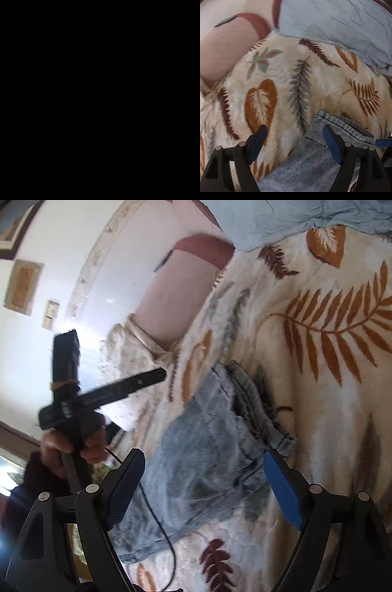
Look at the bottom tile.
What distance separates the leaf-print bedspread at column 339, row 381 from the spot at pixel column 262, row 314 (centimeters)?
12.4
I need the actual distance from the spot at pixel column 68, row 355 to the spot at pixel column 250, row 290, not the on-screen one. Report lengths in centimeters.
30.7
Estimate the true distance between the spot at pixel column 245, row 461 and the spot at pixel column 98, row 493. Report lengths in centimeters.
11.0
